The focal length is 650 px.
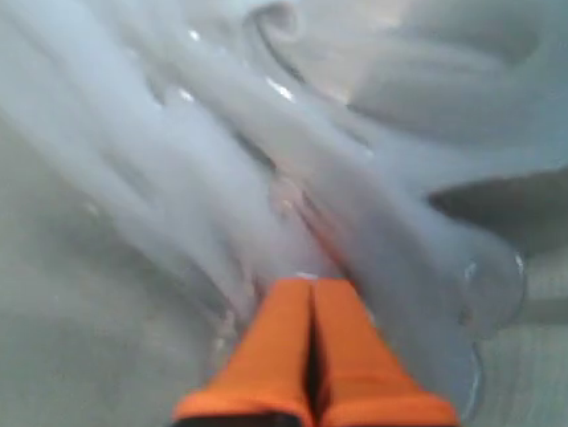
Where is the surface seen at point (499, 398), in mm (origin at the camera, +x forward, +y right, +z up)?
(118, 38, -32)

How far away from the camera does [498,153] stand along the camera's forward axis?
0.11m

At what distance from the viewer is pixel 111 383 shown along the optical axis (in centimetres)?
11.7

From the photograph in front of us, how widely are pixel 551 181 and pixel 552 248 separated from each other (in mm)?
12

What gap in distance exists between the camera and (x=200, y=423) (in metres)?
0.07

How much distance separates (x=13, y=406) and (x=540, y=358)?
91 mm

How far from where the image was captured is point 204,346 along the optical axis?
0.388 feet

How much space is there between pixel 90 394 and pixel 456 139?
0.08 m

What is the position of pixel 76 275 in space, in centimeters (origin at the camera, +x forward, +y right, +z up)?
(11.4, -3.5, -1.0)

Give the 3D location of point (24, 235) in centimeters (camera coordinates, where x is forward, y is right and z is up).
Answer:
(11.2, -4.3, -0.3)

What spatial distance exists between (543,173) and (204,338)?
0.07 meters

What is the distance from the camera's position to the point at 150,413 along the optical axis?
119mm

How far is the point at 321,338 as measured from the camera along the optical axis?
0.10 m

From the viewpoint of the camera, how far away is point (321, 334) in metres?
0.10

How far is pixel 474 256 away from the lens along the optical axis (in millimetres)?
112

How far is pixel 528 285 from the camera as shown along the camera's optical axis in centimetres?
11.2
